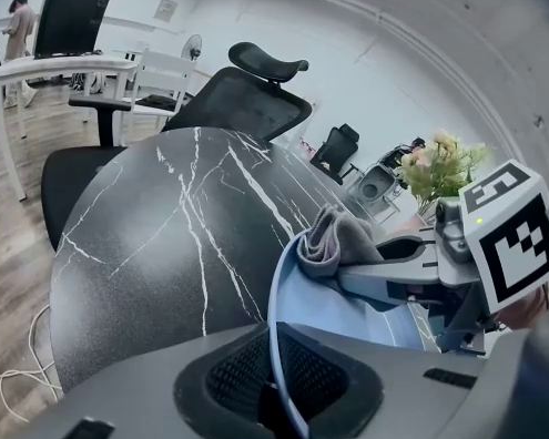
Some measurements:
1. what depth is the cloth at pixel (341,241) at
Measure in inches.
6.0 in
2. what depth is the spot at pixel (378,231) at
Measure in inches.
20.3 in
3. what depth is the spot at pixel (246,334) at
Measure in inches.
3.4 in
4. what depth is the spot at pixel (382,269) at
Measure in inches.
5.0 in
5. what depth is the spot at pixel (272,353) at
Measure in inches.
3.5 in
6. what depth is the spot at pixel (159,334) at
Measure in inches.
2.8 in
